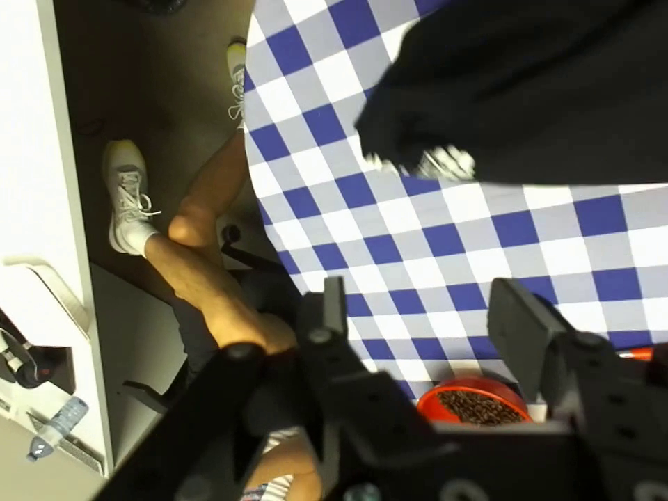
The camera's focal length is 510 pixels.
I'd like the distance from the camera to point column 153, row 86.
167.6 cm.

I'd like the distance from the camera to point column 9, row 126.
79.4 cm.

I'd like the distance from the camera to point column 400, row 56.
48.0 cm.

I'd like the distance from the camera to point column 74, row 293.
104.5 cm.

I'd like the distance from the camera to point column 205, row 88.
160.5 cm.

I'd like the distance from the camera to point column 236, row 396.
10.0 cm.

